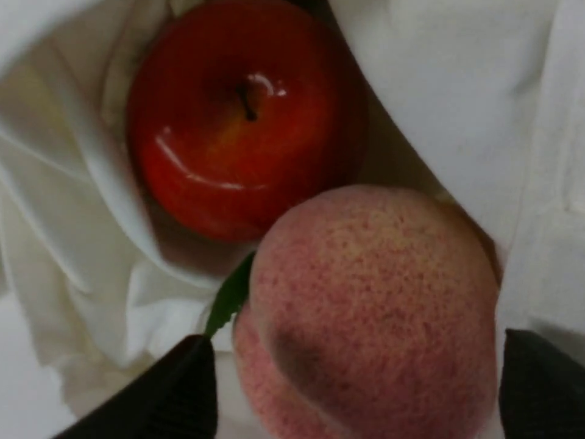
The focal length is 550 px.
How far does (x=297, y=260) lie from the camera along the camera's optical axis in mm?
130

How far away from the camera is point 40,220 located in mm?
157

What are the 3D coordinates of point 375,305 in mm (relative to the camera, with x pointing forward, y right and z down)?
(124, 19, 19)

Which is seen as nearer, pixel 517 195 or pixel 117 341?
pixel 517 195

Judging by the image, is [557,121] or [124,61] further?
[124,61]

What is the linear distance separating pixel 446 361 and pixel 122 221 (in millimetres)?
95

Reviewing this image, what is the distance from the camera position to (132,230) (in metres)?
0.159

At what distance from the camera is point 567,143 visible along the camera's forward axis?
123 mm

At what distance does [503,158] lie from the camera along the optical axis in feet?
0.439

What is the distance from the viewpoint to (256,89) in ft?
0.501

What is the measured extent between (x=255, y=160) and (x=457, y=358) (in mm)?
73

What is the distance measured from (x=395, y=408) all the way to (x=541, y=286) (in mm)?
43

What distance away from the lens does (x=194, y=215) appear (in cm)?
15.8

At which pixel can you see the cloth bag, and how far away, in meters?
(549, 152), 0.124 meters

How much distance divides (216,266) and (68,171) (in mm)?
52

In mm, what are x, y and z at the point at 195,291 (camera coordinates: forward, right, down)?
(185, -31, 24)

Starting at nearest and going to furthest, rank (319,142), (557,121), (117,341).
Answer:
(557,121) → (319,142) → (117,341)

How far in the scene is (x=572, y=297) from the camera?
0.118 metres
